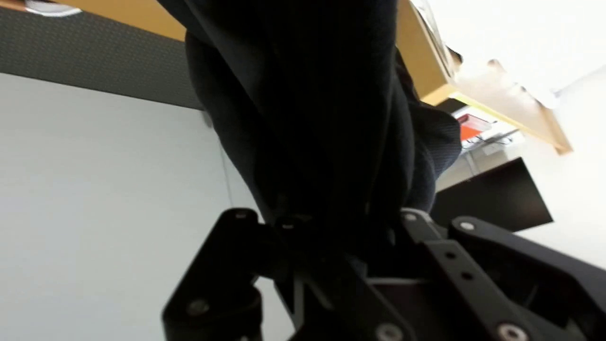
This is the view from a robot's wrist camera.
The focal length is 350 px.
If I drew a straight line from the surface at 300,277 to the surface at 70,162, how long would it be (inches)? I'd say 72.5 inches.
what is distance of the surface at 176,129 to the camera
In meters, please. About 2.093 meters from the camera.
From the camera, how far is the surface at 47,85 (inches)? Approximately 67.9 inches.
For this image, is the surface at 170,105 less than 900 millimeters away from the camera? nope
